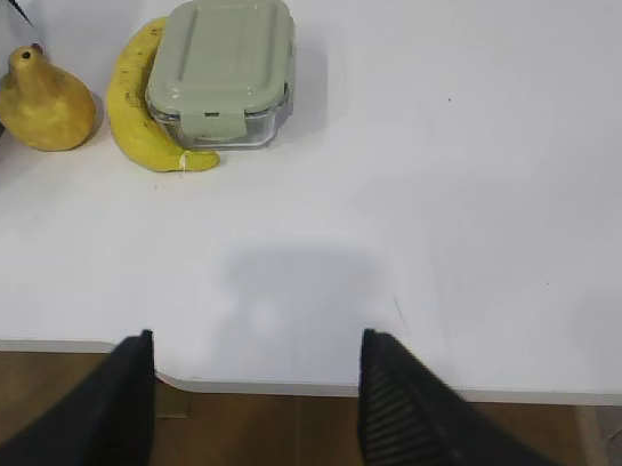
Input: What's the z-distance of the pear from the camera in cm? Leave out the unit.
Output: 42.5
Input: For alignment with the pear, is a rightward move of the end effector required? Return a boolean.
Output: False
